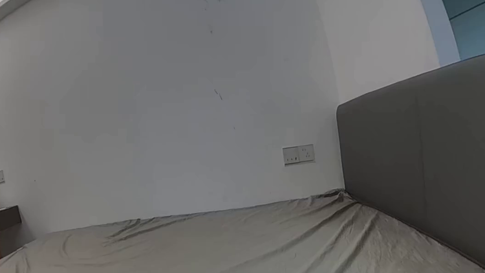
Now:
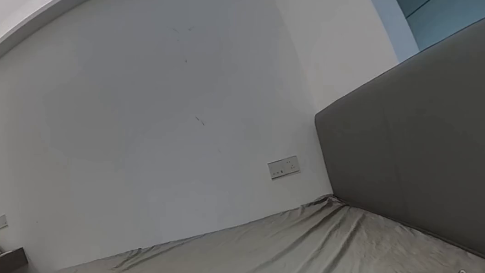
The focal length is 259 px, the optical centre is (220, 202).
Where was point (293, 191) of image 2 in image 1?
[305, 181]
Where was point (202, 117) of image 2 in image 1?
[222, 91]
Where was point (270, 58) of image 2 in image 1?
[299, 42]
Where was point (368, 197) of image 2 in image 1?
[384, 198]
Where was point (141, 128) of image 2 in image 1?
[155, 95]
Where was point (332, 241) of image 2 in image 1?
[345, 237]
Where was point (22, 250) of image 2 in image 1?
[16, 208]
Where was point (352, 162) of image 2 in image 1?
[372, 159]
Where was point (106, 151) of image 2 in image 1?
[116, 115]
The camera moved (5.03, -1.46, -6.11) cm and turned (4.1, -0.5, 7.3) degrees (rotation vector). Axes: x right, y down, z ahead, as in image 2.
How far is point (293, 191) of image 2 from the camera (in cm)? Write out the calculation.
Same point in image 1: (305, 181)
Lens distortion: small
With the camera's turn undone = (305, 181) rotated by (-4.1, 0.5, -7.3) degrees = (305, 189)
Shift in x = 305 - 293 = 12 px
Pixels from centre = 305 - 220 = 85 px
Depth = (focal length * move right - pixels from centre * move ahead) / shift = (259 * 5.03 - 85 * (-6.11)) / 12 = (1302.77 - (-519.35)) / 12 = 1822.12 / 12 = 151.8 cm
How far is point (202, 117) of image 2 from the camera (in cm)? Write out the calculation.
Same point in image 1: (222, 91)
Lens distortion: too large to triangulate
Depth: about 147.1 cm
